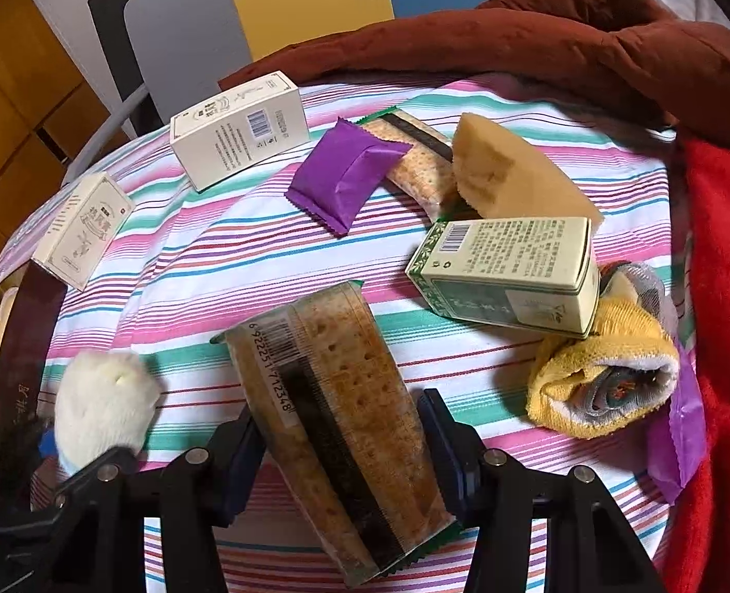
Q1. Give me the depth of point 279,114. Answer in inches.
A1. 7.5in.

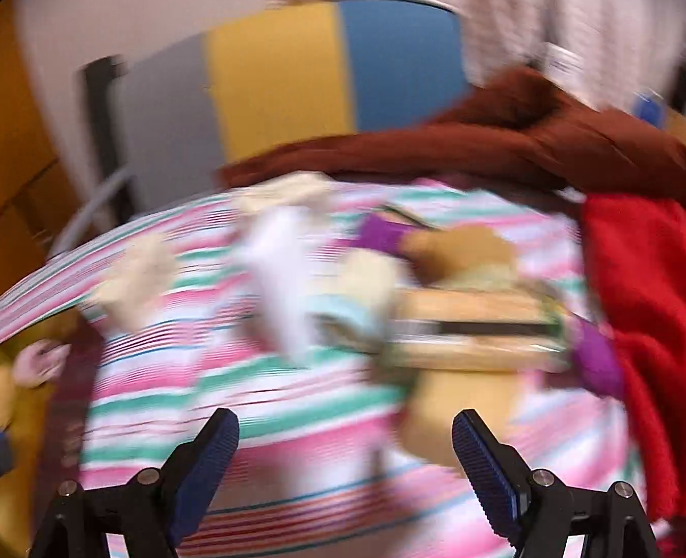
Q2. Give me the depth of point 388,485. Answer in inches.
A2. 6.0in.

